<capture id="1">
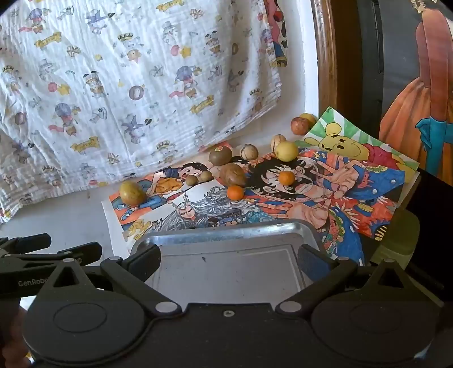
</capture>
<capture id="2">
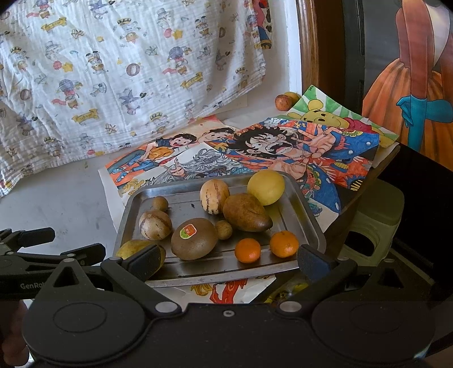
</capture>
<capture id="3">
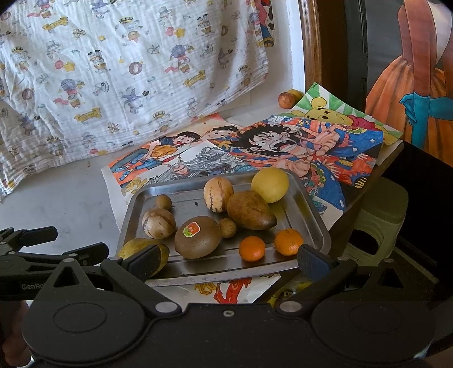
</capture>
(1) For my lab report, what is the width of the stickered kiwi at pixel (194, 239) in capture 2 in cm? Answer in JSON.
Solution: {"estimate_cm": 6.3}
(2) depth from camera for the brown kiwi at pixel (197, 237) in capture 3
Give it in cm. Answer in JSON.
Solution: {"estimate_cm": 25.3}
